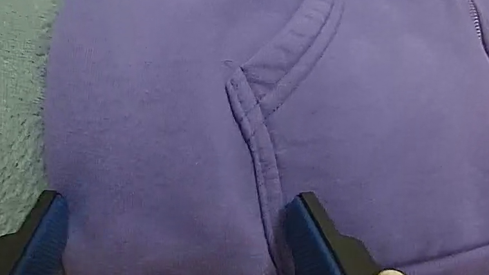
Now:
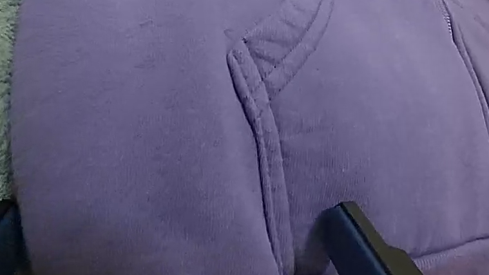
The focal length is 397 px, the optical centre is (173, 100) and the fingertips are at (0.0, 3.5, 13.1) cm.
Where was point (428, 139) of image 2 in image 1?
[441, 144]
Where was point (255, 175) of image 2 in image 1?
[250, 186]
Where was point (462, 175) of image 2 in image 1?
[481, 177]
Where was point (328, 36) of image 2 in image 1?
[329, 55]
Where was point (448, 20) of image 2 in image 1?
[476, 18]
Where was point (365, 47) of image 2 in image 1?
[371, 61]
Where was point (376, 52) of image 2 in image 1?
[383, 64]
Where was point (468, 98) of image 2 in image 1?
out of view
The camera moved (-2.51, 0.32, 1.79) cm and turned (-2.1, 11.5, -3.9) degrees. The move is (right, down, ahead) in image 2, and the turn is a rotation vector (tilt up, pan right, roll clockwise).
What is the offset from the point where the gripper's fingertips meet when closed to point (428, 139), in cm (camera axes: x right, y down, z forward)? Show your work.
In image 1: (441, 144)
Lens distortion: significant, but it mostly cancels in the depth
With the camera's turn undone = (441, 144) rotated by (2.1, -11.5, 3.9) degrees = (334, 139)
Shift in x = 334 - 428 = -94 px
Pixels from centre = 334 - 173 = 161 px
Depth = (focal length * move right - pixels from centre * move ahead) / shift = (397 * (-2.51) - 161 * 1.79) / (-94) = (-996.47 - 288.19) / (-94) = -1284.66 / (-94) = 13.7 cm
Right of the camera: about 10.4 cm
Down from the camera: about 1.6 cm
From the fingertips = (right, down, depth) - fingertips = (10.4, 1.6, 13.7) - (0.0, 3.5, 13.1) = (10.4, -1.9, 0.6) cm
Between the fingers? no
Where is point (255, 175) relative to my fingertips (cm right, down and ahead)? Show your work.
In image 1: (250, 186)
Lens distortion: small
With the camera's turn undone = (250, 186) rotated by (2.1, -11.5, 3.9) degrees = (164, 172)
Shift in x = 164 - 255 = -91 px
Pixels from centre = 164 - 173 = -9 px
Depth = (focal length * move right - pixels from centre * move ahead) / shift = (397 * (-2.51) - (-9) * 1.79) / (-91) = (-996.47 - (-16.11)) / (-91) = -980.36 / (-91) = 10.8 cm
Right of the camera = (x - centre x) * depth / focal length = (255 - 173) * 10.8 / 397 = 2.2 cm
Down from the camera = (y - centre y) * depth / focal length = (175 - 100) * 10.8 / 397 = 2.0 cm
From the fingertips = (right, down, depth) - fingertips = (2.2, 2.0, 10.8) - (0.0, 3.5, 13.1) = (2.2, -1.5, -2.3) cm
Between the fingers? no
